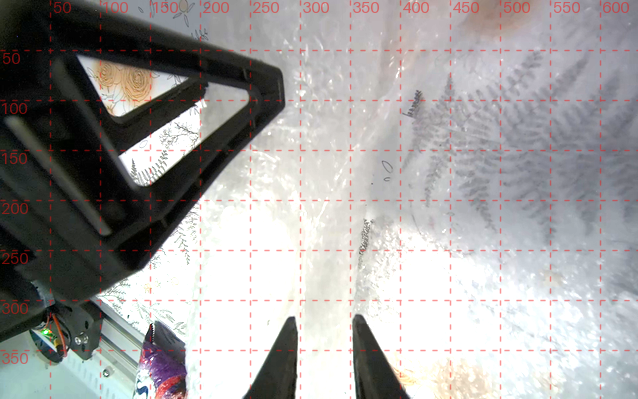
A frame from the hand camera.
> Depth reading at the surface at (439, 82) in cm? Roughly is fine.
~14 centimetres.
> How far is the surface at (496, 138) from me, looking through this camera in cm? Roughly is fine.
~14 centimetres.
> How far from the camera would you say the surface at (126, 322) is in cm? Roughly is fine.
~26 centimetres.
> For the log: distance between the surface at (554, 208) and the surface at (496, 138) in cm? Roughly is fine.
~5 centimetres.
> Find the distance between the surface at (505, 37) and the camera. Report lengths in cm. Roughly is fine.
~13 centimetres.
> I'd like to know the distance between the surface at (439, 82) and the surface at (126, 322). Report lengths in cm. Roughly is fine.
~39 centimetres.
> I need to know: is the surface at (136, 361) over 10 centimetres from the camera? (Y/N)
Y.
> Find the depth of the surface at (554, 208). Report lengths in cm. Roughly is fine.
~13 centimetres.
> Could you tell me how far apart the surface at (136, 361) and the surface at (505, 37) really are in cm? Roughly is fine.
~45 centimetres.
